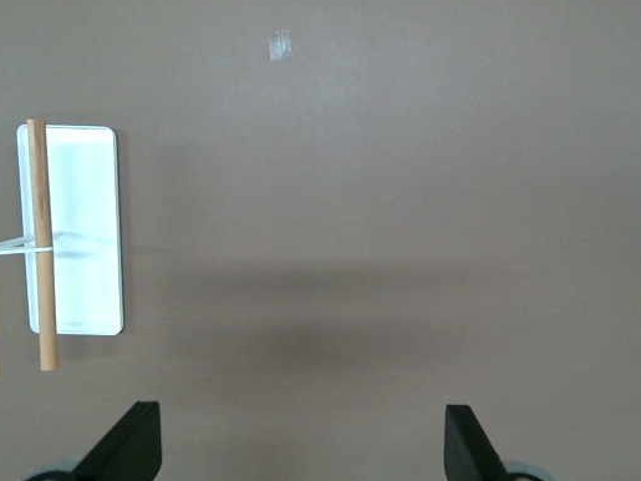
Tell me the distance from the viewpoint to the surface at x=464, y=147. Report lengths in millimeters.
540 millimeters
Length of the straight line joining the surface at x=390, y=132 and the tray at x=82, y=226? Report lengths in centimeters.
36.6 centimeters
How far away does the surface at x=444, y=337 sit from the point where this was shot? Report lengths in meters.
0.577 meters
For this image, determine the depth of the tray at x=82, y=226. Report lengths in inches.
22.0 inches
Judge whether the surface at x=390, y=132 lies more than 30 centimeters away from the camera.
yes
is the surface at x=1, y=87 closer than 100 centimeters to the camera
yes
